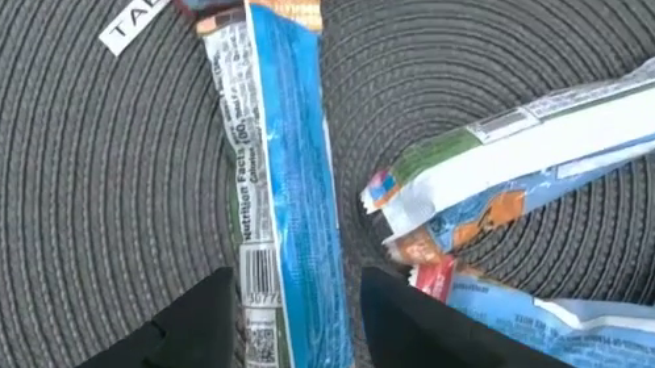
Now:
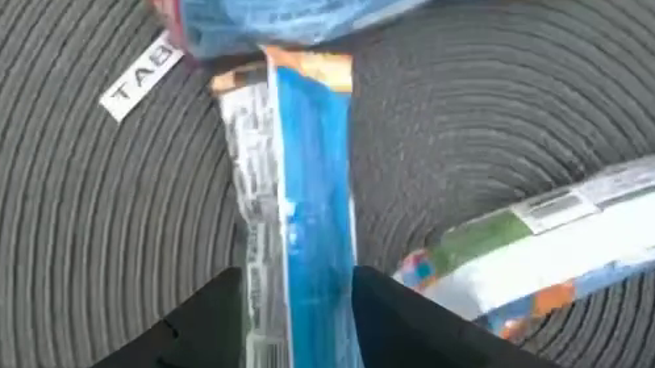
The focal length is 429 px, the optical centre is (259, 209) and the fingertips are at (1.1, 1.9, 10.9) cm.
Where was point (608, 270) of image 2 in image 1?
[551, 179]
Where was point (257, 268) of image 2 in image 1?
[245, 187]
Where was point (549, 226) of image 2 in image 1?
[496, 137]
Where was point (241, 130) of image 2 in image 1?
[224, 65]
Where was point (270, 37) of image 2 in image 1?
out of view
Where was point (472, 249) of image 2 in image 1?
[429, 159]
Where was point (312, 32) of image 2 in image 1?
out of view
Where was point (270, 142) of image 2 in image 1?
[250, 72]
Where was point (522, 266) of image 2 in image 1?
[472, 171]
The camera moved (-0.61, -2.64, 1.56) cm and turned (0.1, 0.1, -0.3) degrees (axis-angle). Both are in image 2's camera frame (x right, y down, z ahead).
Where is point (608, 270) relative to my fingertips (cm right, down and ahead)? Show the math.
In image 1: (551, 179)
Lens distortion: small
Without the rotation = (551, 179) rotated by (-0.1, -0.1, 0.3) degrees = (550, 181)
Disparity in y = 181 - 270 = -89 px
Pixels from centre = 181 - 209 = -28 px
Depth = (focal length × move down - pixels from centre × move ahead) / disparity = (429 × (-2.64) - (-28) × 1.56) / (-89) = (-1132.56 - (-43.68)) / (-89) = -1088.88 / (-89) = 12.2 cm
Right of the camera ≈ 10.1 cm
Down from the camera ≈ 1.8 cm
Offset = (right, down, depth) - fingertips = (10.1, 1.8, 12.2) - (1.1, 1.9, 10.9) = (9.0, -0.1, 1.3) cm
If I closed now, would that point be between the fingertips? no
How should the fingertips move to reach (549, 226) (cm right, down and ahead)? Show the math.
In image 1: (496, 137)
Lens distortion: small
Without the rotation = (496, 137) rotated by (-0.1, -0.1, 0.3) degrees = (495, 139)
Disparity in y = 139 - 226 = -87 px
Pixels from centre = 139 - 209 = -70 px
Depth = (focal length × move down - pixels from centre × move ahead) / disparity = (429 × (-2.64) - (-70) × 1.56) / (-87) = (-1132.56 - (-109.2)) / (-87) = -1023.36 / (-87) = 11.8 cm
Right of the camera = (x - centre x) × depth / focal length = (549 - 259) × 11.8 / 429 = 8.0 cm
Down from the camera = (y - centre y) × depth / focal length = (226 - 209) × 11.8 / 429 = 0.5 cm
Offset = (right, down, depth) - fingertips = (8.0, 0.5, 11.8) - (1.1, 1.9, 10.9) = (6.9, -1.4, 0.9) cm
If I closed now, would that point be between the fingertips? no
